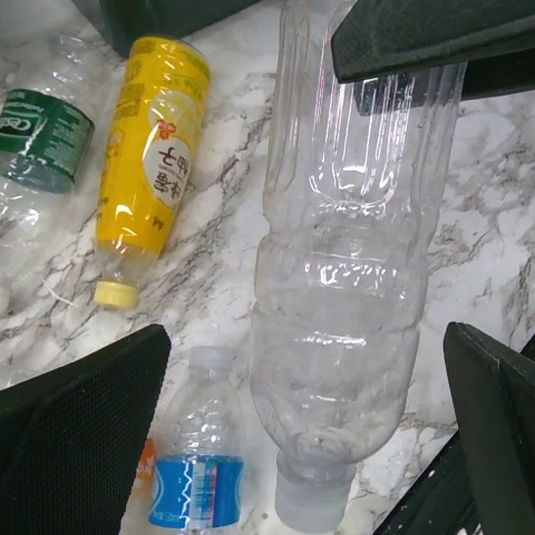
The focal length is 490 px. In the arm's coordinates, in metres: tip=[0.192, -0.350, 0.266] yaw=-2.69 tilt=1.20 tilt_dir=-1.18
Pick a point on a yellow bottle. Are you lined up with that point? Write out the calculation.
Yellow bottle: at (165, 88)
Where the gripper would land if lowered straight down: (304, 333)
Offset right in the image ~ -0.086 m
Offset up in the image ~ 0.226 m
Image right, in the arm's axes = (cos(yaw), sin(yaw)) = (cos(-2.69), sin(-2.69)) = (-0.900, -0.436)
Image up, in the arm's axes = (-sin(yaw), cos(yaw)) = (0.436, -0.900)
Move = offset right * image right + offset up * image up = -0.086 * (-0.900, -0.436) + 0.226 * (0.436, -0.900) = (0.176, -0.166) m
Goal = tip + move = (0.192, -0.350) + (0.176, -0.166) = (0.368, -0.516) m
Length of the move = sqrt(0.176**2 + (-0.166)**2) = 0.242 m
Lined up (within 0.02 m)? 0.242 >= 0.02, so no
